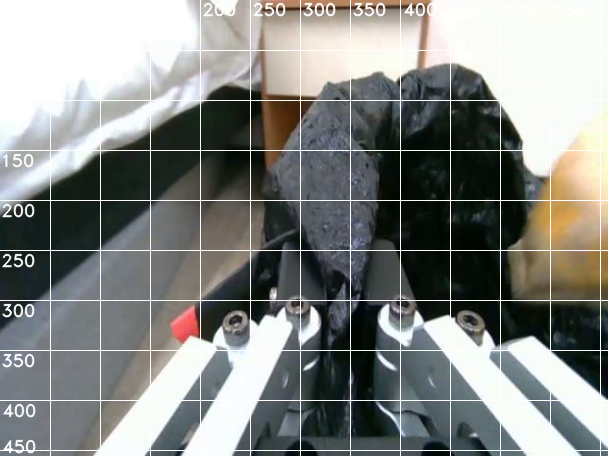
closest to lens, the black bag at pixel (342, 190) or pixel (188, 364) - pixel (188, 364)
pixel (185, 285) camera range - 0.730 m
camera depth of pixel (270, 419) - 0.073 m
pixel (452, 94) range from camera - 0.171 m
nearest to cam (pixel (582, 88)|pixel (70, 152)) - pixel (70, 152)
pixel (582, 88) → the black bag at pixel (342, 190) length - 1.127 m
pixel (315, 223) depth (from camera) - 0.109 m
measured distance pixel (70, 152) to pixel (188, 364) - 0.403 m
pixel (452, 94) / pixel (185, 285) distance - 0.682 m
